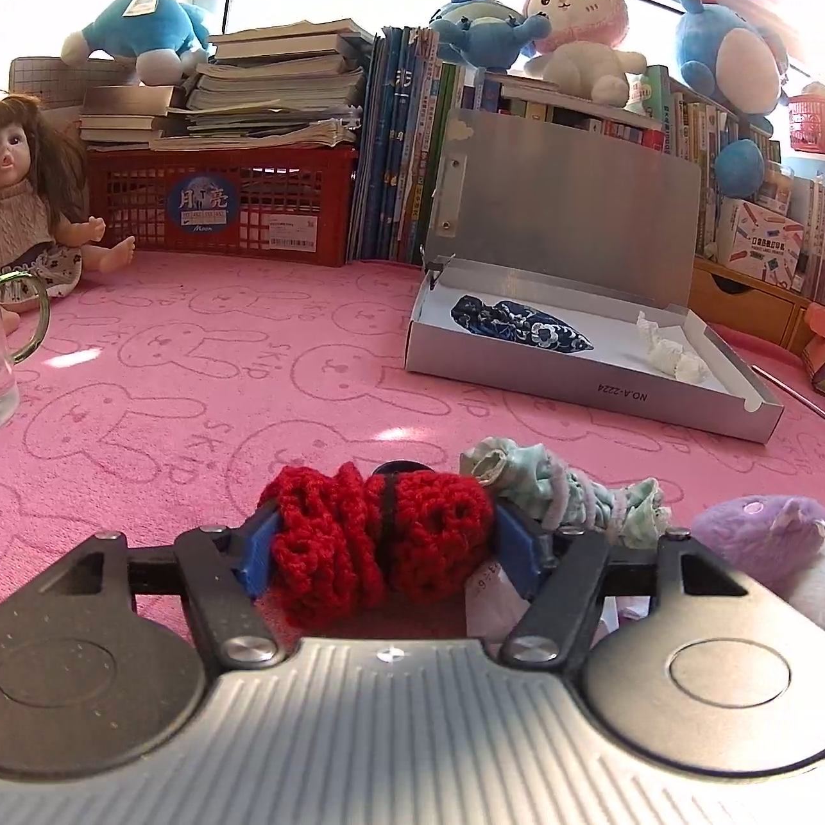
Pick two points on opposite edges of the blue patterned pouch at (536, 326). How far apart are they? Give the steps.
Real size ≈ 10.6 cm
Edge pixels: (451, 308), (586, 337)
Size in the image = √((586 - 451)² + (337 - 308)²) = 138 px
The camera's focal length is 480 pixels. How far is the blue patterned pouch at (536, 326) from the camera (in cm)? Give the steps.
Distance from the camera = focal length × real size / size in the image = 480 × 10.6 / 138 = 36.9 cm
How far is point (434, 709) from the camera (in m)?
0.049
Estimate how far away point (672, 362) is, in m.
0.357
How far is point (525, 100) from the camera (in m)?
0.474
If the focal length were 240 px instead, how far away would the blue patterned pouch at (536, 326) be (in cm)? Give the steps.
Distance from the camera = focal length × real size / size in the image = 240 × 10.6 / 138 = 18.4 cm
